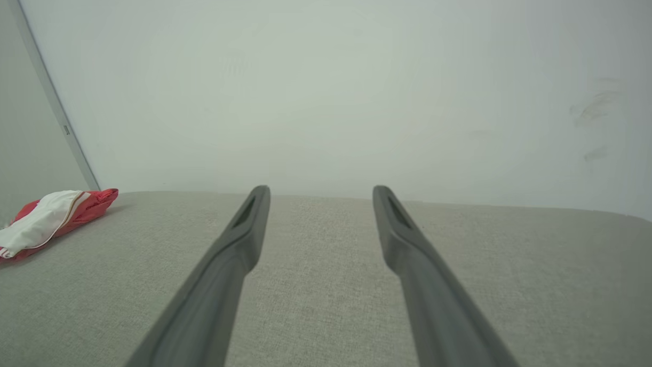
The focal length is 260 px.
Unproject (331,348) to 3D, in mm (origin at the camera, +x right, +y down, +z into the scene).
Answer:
(4, 139, 221)

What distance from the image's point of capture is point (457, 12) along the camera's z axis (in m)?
0.471

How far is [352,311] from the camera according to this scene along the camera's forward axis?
0.820 feet

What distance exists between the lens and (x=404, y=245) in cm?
7.8

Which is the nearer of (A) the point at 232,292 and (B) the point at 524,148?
(A) the point at 232,292

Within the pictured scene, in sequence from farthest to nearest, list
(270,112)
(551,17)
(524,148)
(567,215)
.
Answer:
(270,112), (524,148), (551,17), (567,215)

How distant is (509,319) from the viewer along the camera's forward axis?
0.230 metres

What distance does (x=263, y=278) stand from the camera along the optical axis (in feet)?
0.977

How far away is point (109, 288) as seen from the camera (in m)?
0.305

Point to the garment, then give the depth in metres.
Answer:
[48, 221], 0.411 metres

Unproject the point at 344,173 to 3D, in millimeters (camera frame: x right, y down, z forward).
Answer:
(46, -26, 661)

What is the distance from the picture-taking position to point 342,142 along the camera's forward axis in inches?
24.76

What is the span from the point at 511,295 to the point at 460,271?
4.9 centimetres

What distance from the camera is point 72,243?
41.1 centimetres

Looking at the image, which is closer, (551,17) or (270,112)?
(551,17)

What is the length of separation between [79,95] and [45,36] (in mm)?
204

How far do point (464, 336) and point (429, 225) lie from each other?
33.8cm

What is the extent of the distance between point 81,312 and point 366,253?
13.14 inches
